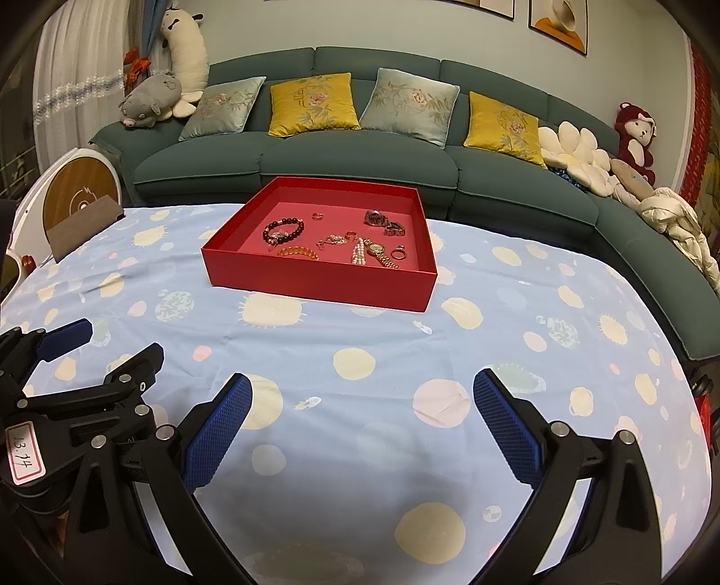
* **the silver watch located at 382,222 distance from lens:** 40.9 cm
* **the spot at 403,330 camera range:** 25.6 cm
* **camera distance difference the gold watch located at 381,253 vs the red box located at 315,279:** 8.2 cm
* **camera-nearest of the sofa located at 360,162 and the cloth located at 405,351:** the cloth
